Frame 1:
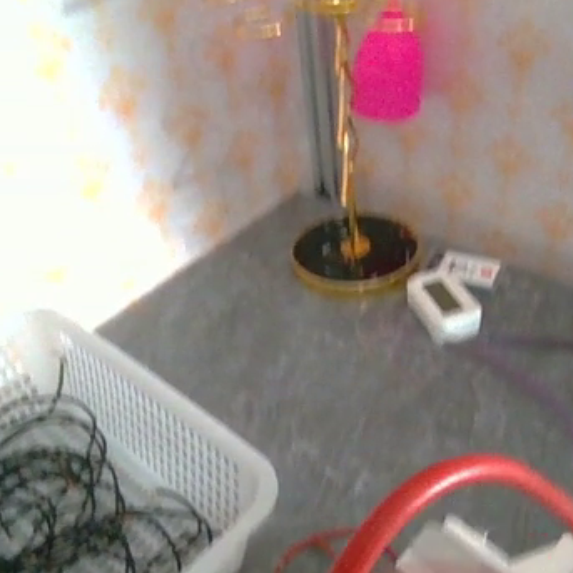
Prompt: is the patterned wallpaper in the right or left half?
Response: left

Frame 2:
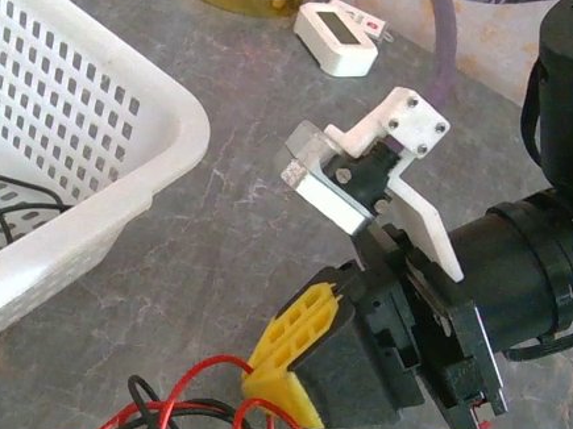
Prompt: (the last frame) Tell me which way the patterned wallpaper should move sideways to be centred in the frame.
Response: left

